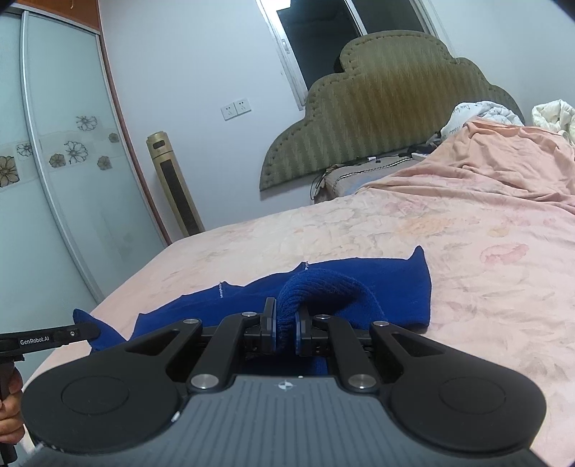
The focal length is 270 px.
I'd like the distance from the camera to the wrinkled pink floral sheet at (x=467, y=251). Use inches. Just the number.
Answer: 13.5
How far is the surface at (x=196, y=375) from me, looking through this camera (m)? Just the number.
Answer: 0.058
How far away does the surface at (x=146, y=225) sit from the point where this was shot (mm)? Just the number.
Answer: 1607
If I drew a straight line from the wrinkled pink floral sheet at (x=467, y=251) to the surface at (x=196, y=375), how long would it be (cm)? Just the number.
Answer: 41.5
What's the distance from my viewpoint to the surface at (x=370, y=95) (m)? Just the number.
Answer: 1.412
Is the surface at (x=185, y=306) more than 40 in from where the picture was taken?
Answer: No
